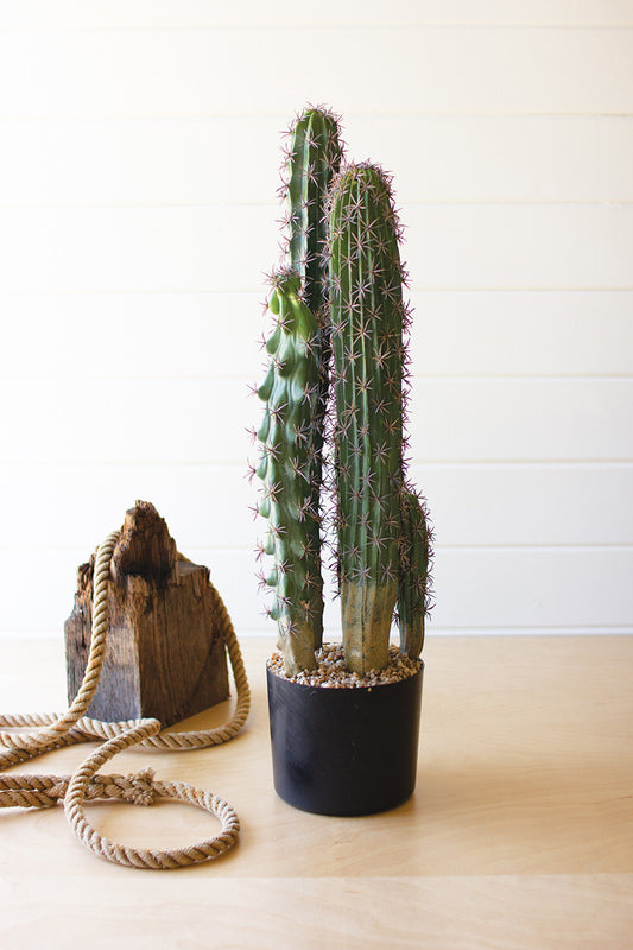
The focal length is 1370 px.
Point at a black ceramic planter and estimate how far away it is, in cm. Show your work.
Pixel: (345, 745)
Endpoints: (272, 746), (417, 743)
Apparent size = sqrt((417 - 272)**2 + (746 - 743)**2) = 145 px
Real size ~ 13.6 cm
Distance from the camera = focal length * real size / apparent size = 1370 * 13.6 / 145 = 128.5 cm
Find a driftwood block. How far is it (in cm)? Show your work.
Pixel: (150, 629)
Endpoints: (140, 501), (164, 724)
Apparent size = sqrt((164 - 140)**2 + (724 - 501)**2) = 224 px
Real size ~ 24.8 cm
Distance from the camera = focal length * real size / apparent size = 1370 * 24.8 / 224 = 151.7 cm
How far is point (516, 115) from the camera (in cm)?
205.5
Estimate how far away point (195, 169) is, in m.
2.062
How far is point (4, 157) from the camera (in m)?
2.066
